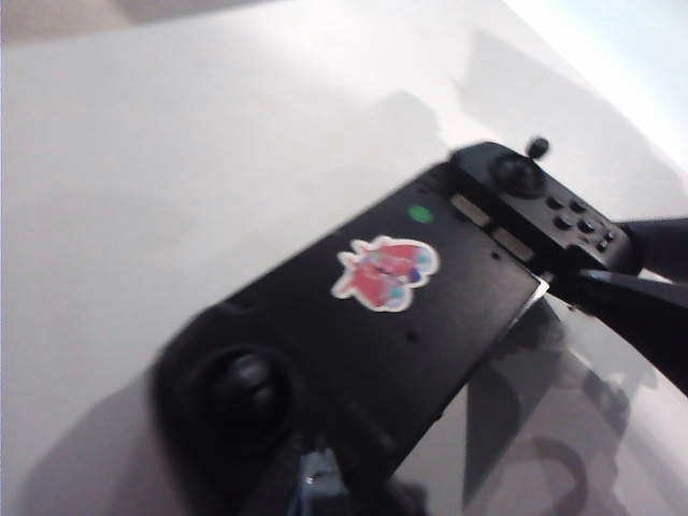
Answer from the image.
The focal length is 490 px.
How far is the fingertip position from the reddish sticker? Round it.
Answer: The gap is 11 cm.
